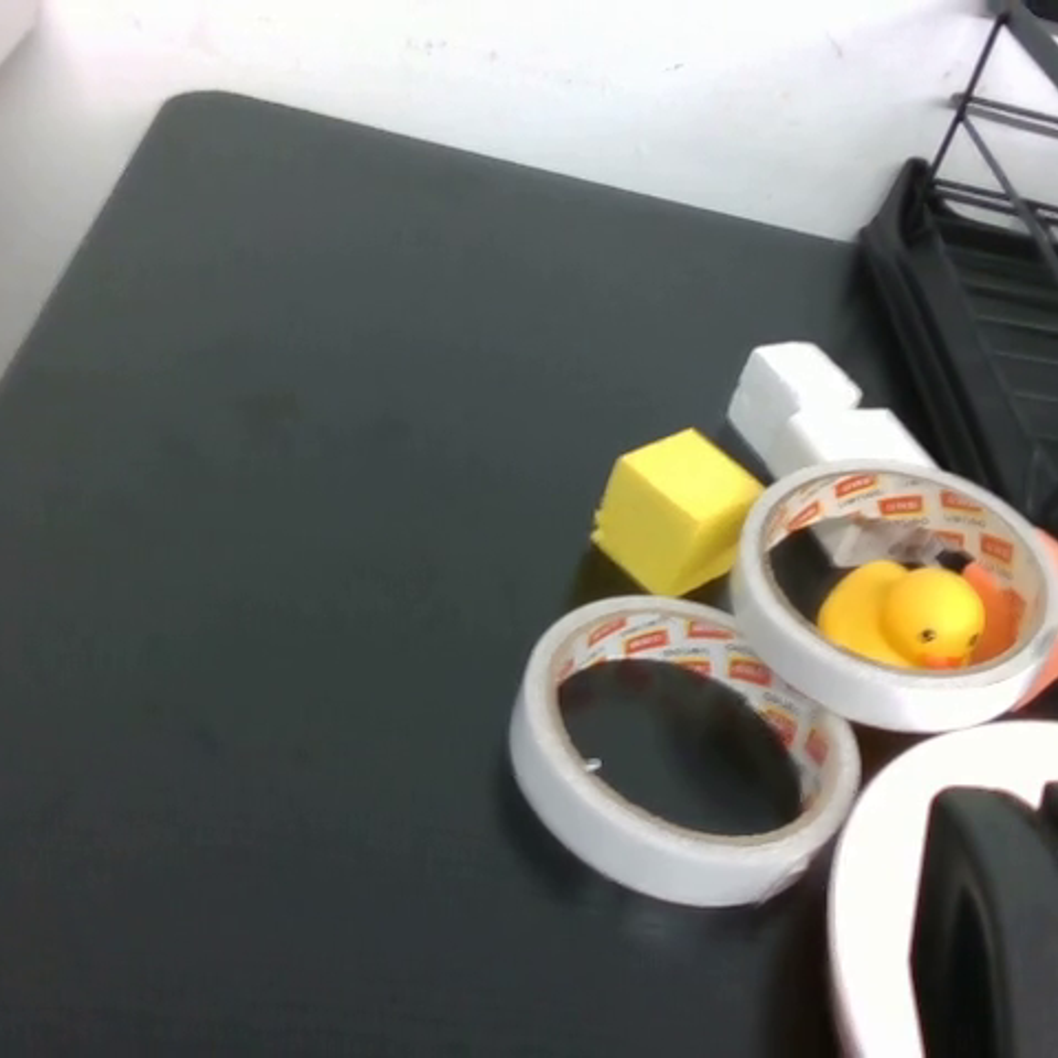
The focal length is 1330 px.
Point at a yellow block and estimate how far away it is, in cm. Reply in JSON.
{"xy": [679, 497], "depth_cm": 40.8}
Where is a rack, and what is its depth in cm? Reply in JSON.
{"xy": [1023, 303], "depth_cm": 64.2}
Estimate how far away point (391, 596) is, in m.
0.402
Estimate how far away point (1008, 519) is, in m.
0.412
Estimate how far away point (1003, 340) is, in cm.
60.8
